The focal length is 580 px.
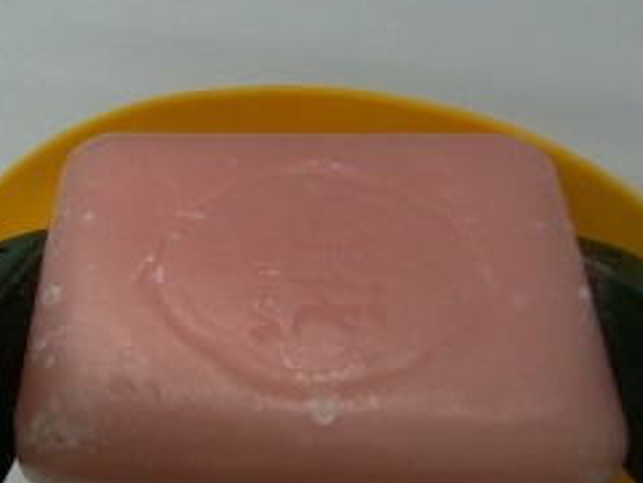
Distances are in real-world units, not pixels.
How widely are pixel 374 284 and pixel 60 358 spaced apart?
0.130 feet

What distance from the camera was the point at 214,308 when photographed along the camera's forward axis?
71 mm

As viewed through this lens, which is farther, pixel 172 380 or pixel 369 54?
pixel 369 54

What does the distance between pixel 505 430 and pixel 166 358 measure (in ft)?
0.130

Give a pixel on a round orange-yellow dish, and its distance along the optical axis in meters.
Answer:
(324,116), 0.097 meters

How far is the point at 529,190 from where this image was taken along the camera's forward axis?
0.084 metres

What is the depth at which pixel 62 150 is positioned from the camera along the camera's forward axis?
0.092 meters

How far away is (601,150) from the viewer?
15.7 cm

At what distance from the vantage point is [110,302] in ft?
0.228

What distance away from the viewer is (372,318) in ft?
0.237

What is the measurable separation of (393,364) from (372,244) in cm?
1.6

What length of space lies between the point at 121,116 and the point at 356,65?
0.092 metres

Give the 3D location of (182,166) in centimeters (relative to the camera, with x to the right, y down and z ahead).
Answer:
(-2.0, -1.1, 8.0)

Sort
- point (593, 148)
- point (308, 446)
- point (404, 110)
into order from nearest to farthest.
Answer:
point (308, 446), point (404, 110), point (593, 148)

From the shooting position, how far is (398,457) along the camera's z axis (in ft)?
0.218

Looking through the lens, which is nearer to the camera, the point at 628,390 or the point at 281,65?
the point at 628,390

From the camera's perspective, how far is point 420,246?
0.078 metres

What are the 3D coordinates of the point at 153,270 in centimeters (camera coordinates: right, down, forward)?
(-2.2, 0.4, 7.2)
